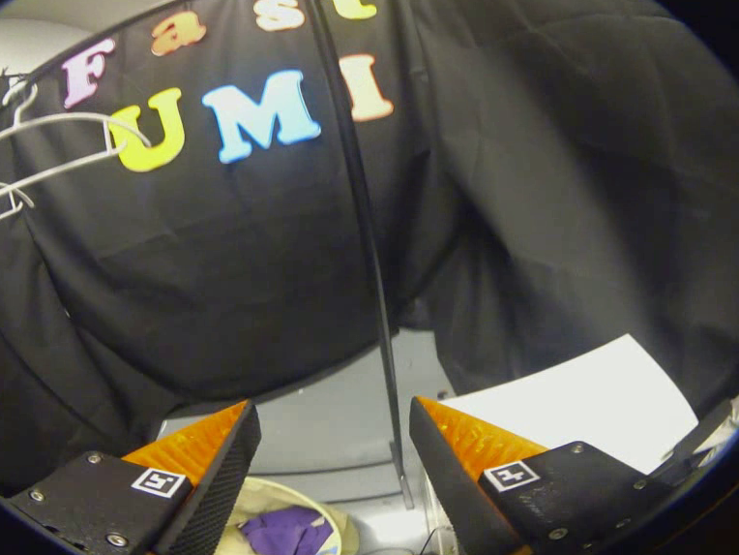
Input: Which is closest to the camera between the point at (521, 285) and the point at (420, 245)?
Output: The point at (521, 285).
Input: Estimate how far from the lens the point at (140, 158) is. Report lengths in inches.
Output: 26.4 inches.
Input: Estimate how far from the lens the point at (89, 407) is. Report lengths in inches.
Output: 22.0 inches.
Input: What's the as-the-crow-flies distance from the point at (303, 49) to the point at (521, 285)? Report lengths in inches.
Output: 37.8 inches.
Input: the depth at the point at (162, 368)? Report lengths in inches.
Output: 32.3 inches.
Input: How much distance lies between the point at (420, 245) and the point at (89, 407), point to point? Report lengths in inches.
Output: 50.1 inches.
